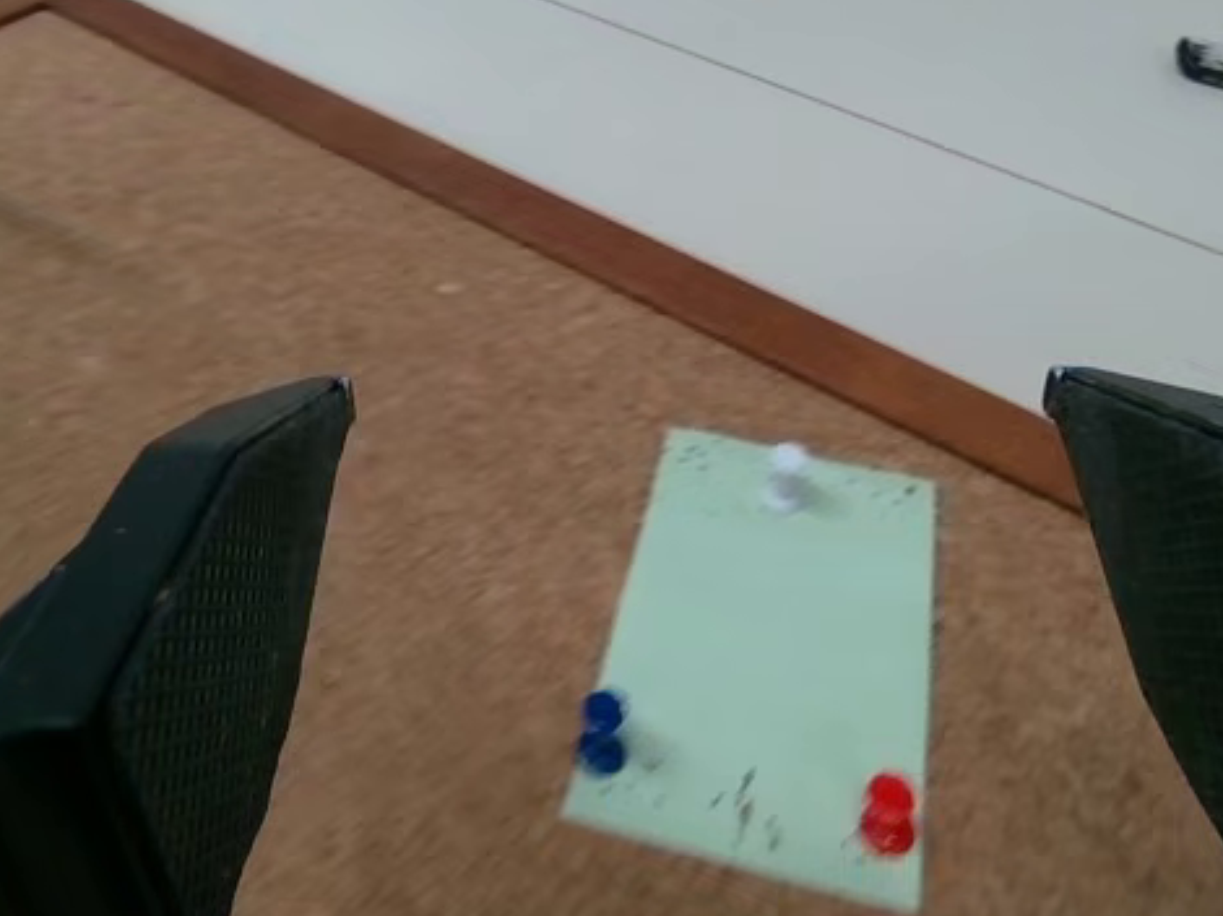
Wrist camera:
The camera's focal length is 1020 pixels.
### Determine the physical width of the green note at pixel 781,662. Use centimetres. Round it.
Roughly 5 centimetres

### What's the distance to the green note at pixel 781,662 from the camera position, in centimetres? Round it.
Roughly 16 centimetres

